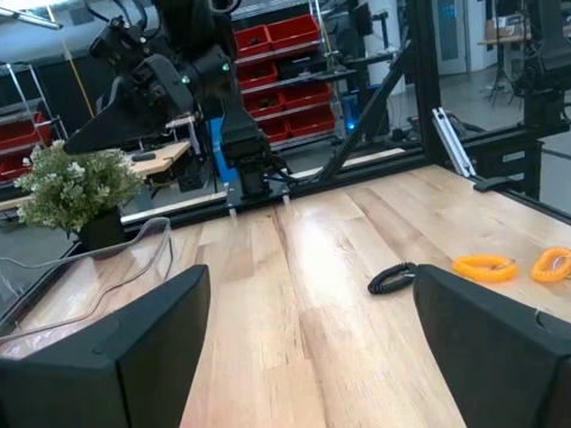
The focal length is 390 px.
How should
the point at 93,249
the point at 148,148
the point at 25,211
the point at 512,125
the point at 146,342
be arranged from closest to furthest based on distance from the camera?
the point at 146,342 → the point at 25,211 → the point at 93,249 → the point at 512,125 → the point at 148,148

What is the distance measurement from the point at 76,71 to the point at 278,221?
11.864 ft

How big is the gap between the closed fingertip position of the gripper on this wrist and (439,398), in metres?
0.221

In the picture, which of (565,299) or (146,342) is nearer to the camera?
(146,342)

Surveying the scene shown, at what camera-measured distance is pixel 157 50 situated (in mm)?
377

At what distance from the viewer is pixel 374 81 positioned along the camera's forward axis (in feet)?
11.483

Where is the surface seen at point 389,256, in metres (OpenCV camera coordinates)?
(0.130, 0.053, 0.482)

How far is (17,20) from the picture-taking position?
3.268 metres

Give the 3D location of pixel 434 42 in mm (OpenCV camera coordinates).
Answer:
(264, -305, 684)

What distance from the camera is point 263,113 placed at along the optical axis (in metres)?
3.509

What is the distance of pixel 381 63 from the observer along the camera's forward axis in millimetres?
3459

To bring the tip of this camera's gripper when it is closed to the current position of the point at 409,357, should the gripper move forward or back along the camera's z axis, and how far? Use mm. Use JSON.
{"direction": "forward", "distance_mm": 211}

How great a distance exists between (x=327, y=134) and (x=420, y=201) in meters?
3.044

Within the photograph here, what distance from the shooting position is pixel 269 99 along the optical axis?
3534mm

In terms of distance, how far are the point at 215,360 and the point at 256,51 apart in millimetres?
3503

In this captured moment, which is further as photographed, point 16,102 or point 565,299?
point 16,102

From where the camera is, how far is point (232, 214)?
2.444 ft

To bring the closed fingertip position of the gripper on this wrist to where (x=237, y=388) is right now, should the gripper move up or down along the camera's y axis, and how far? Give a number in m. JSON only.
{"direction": "down", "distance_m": 0.131}

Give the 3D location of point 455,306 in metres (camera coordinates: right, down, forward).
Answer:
(0.038, 0.021, 0.087)

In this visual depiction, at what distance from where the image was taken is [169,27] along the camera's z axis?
1.356 feet

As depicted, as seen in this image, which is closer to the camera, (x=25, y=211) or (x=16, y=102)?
(x=25, y=211)

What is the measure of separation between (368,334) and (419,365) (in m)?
0.060

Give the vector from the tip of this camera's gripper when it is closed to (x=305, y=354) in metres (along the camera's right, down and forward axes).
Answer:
(0.009, 0.109, 0.242)

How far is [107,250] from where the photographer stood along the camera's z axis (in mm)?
667

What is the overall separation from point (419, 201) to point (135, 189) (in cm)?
48.8

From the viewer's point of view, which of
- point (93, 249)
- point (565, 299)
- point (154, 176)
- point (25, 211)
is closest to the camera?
point (565, 299)

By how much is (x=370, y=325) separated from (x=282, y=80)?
11.207 feet
